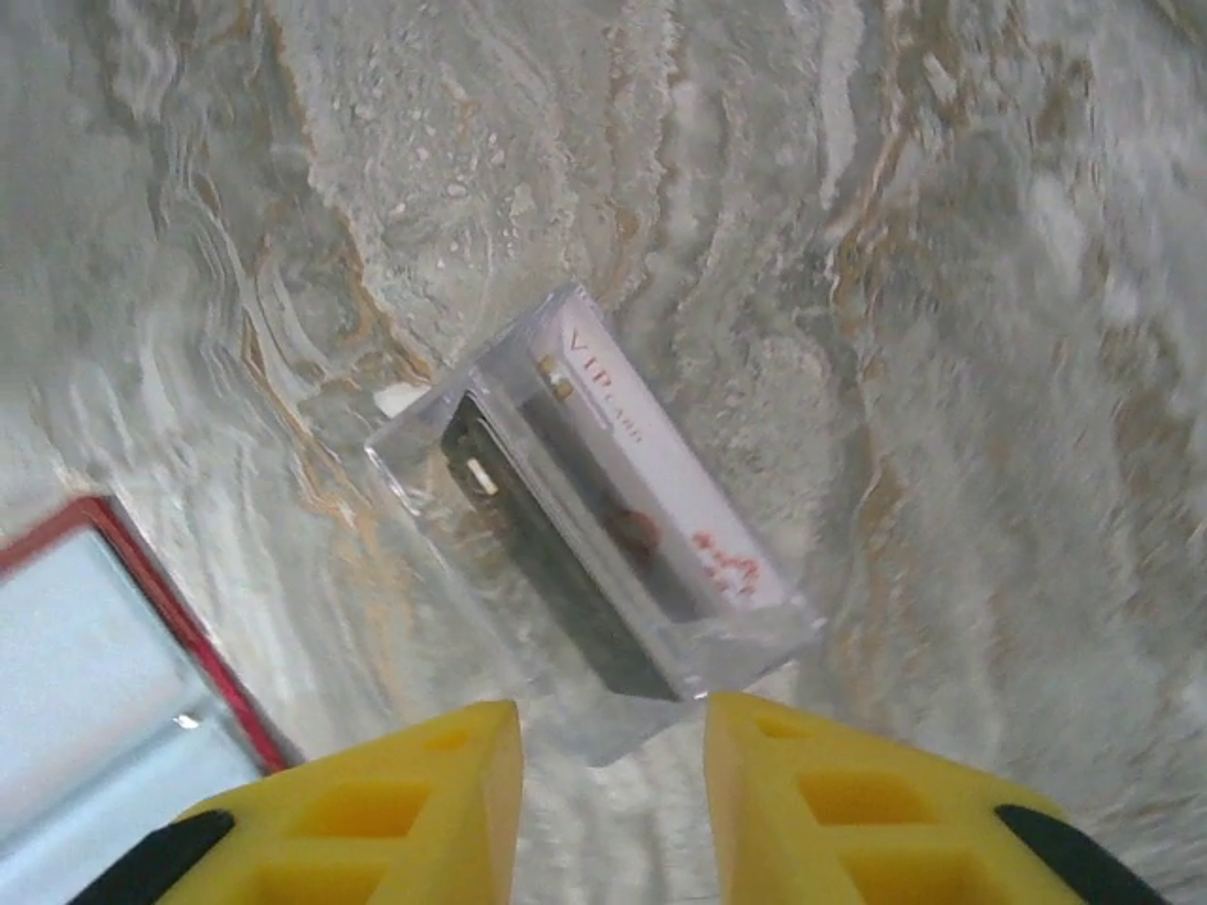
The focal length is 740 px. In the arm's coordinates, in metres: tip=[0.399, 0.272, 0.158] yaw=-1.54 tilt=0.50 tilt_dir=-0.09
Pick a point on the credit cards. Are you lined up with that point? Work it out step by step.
Credit cards: at (651, 483)
Where the gripper would land: (586, 610)
Offset right in the image ≈ 0.017 m
Offset up in the image ≈ 0.032 m
Image right, in the arm's axes = (cos(yaw), sin(yaw)) = (cos(-1.54), sin(-1.54)) = (0.031, -1.000)
Image up, in the arm's axes = (-sin(yaw), cos(yaw)) = (1.000, 0.031)
Move = offset right × image right + offset up × image up = 0.017 × (0.031, -1.000) + 0.032 × (1.000, 0.031) = (0.033, -0.016) m
Goal = tip + move = (0.399, 0.272) + (0.033, -0.016) = (0.432, 0.256) m
Length of the move = √(0.033² + (-0.016)²) = 0.037 m
Lined up (within 0.02 m)? 0.037 ≥ 0.02, so no
